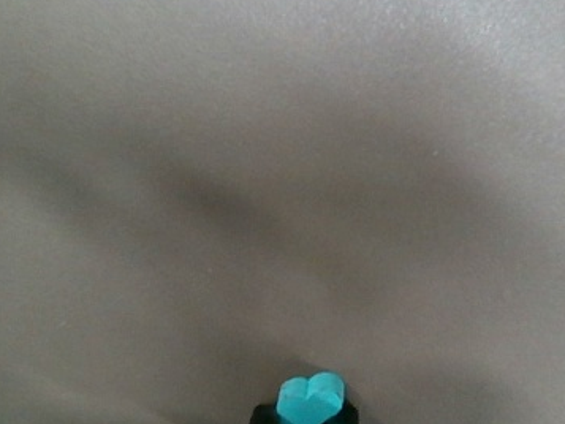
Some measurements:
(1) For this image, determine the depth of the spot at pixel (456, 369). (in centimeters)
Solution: 14.9 centimeters
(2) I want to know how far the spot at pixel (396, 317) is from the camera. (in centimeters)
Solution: 14.6 centimeters
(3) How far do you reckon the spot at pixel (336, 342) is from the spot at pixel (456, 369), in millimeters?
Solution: 31 millimeters
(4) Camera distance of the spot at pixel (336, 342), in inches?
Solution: 5.9 inches
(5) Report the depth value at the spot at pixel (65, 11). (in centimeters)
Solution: 13.5 centimeters
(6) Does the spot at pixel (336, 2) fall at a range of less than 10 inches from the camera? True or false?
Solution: true
